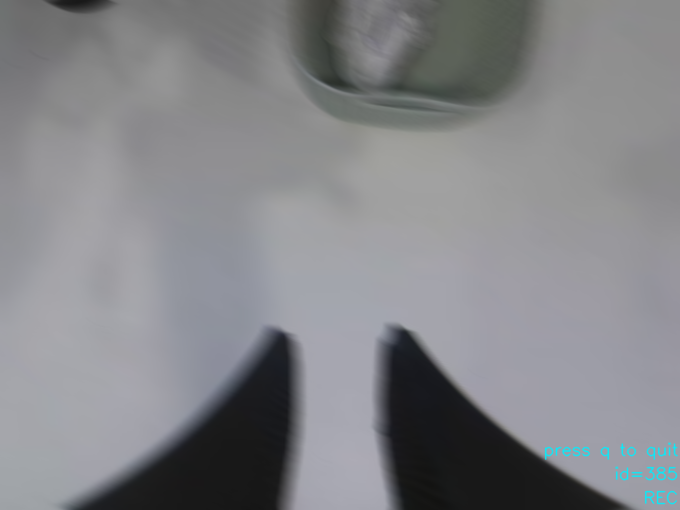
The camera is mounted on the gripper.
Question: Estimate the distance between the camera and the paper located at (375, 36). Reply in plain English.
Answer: The image puts the paper located at (375, 36) at a depth of 37.9 centimeters.

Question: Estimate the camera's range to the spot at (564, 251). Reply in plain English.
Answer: The spot at (564, 251) lies at roughly 41.3 centimeters from the camera.

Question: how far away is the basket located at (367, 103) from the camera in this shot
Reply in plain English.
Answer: In camera coordinates, the basket located at (367, 103) has a depth of 33.5 centimeters.

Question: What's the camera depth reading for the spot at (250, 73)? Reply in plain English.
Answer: Relative to the camera, the spot at (250, 73) sits at a depth of 41.2 centimeters.

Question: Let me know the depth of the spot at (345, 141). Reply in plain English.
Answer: As far as I can tell, the spot at (345, 141) is 41.1 centimeters from the camera.

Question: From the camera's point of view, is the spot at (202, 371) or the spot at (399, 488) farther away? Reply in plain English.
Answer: Between the spot at (202, 371) and the spot at (399, 488), the one that lies farther from the camera is the spot at (202, 371).

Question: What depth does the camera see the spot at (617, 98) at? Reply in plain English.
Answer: The distance between the camera and the spot at (617, 98) comes out to 42.8 centimeters.

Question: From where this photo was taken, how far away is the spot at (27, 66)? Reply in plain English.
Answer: Looking through the camera, the spot at (27, 66) is about 40.3 centimeters away.

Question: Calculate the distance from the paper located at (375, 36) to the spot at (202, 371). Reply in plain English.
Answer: Straight-line distance, the paper located at (375, 36) to the spot at (202, 371): 27.6 centimeters.

